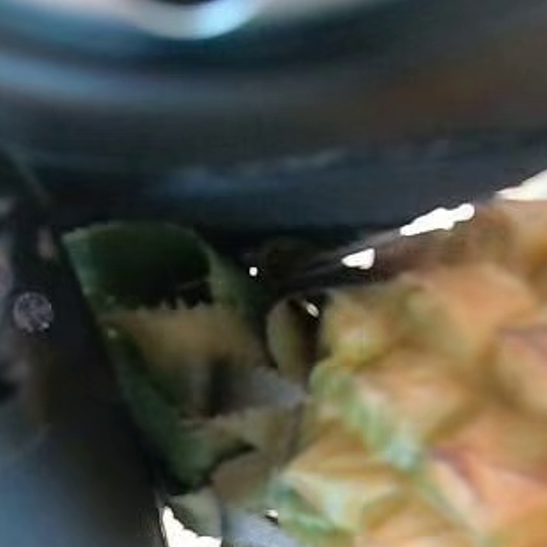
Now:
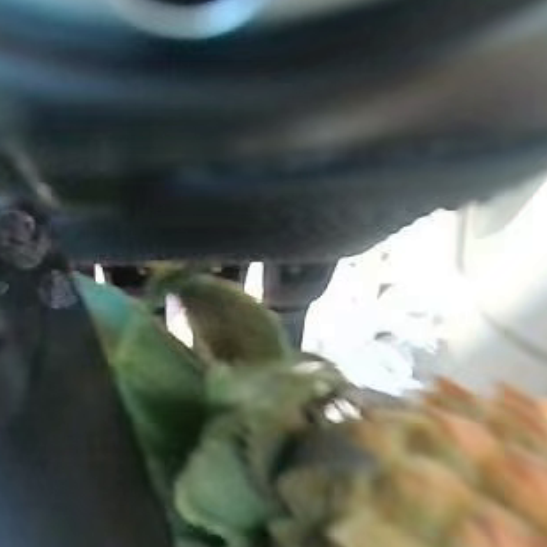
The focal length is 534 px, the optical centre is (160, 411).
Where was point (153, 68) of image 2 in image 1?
on the gripper
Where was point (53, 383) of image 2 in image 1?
on the gripper
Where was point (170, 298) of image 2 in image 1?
hidden
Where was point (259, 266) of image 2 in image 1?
hidden
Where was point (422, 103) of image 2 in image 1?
on the gripper
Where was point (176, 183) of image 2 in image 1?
on the gripper
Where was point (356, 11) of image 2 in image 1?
on the gripper
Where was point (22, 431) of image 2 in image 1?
on the gripper
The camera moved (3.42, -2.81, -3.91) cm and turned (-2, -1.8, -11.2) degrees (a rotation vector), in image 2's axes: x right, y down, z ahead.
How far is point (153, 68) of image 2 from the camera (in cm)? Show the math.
Same point in image 1: it moves with the camera, so can't triangulate
Depth by eye ≈ 4.4 cm
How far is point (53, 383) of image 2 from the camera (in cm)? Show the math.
Same point in image 1: it moves with the camera, so can't triangulate
Depth by eye ≈ 6.1 cm
